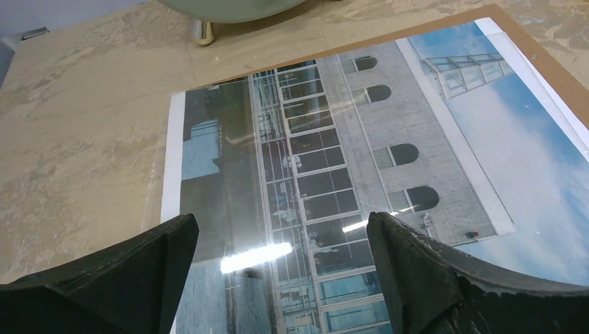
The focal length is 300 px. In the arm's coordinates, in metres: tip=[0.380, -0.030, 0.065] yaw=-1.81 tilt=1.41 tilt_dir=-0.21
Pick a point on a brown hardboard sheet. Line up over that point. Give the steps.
Brown hardboard sheet: at (569, 88)
Going straight down, the gripper lands at: (299, 250)
Error right in the picture ≈ 0.201 m
Error up in the picture ≈ 0.109 m
Picture right, in the arm's axes = (cos(yaw), sin(yaw)) = (cos(-1.81), sin(-1.81)) = (-0.237, -0.972)
Picture up, in the arm's axes = (-sin(yaw), cos(yaw)) = (0.972, -0.237)
Move = error right × picture right + error up × picture up = 0.201 × (-0.237, -0.972) + 0.109 × (0.972, -0.237) = (0.058, -0.221) m
Goal = tip + move = (0.380, -0.030) + (0.058, -0.221) = (0.438, -0.251) m
Length of the move = √(0.058² + (-0.221)²) = 0.228 m
Lined up before moving (within 0.02 m)? 0.228 ≥ 0.02, so no
